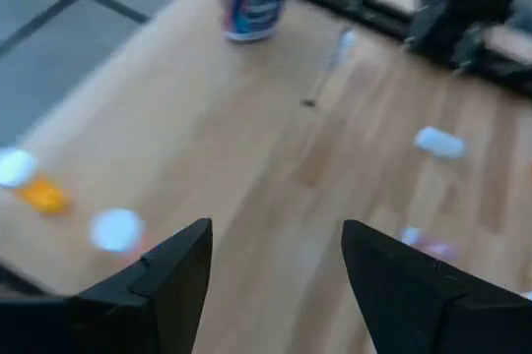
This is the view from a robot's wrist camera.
The lateral shift required before the jaws line up with the orange bottle at (10, 165) is 16.5 centimetres left.
For the fingertips to be even with the orange bottle at (10, 165), the arm must advance 9.4 centimetres.
